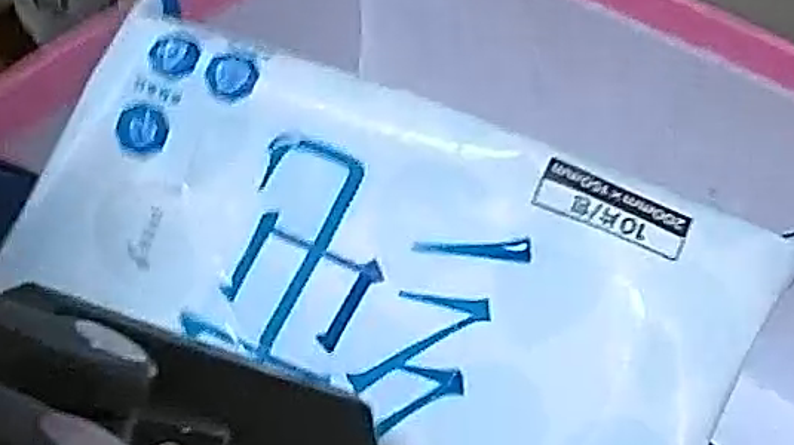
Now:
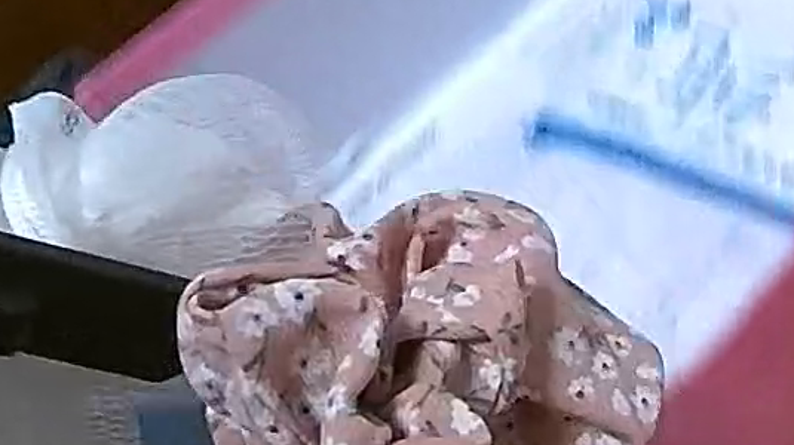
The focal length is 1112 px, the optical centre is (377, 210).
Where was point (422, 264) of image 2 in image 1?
out of view
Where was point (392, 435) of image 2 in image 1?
out of view
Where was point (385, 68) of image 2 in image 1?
out of view
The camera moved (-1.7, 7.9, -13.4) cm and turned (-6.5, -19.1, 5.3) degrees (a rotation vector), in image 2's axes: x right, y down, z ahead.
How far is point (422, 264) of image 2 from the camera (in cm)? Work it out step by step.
In image 1: out of view, so can't triangulate
Depth by eye ≈ 14.8 cm
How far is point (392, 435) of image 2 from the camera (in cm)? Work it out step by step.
In image 1: out of view, so can't triangulate
Depth by eye ≈ 12.6 cm
